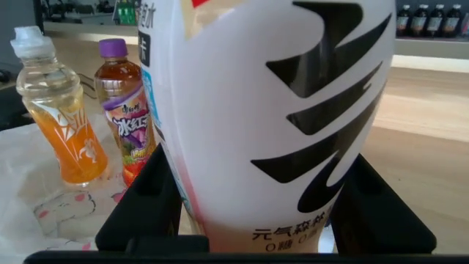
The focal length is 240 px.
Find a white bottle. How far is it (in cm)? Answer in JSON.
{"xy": [264, 78], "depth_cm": 5.3}
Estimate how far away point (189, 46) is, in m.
0.051
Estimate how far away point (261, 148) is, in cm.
6.1
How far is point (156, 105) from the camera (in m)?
0.065
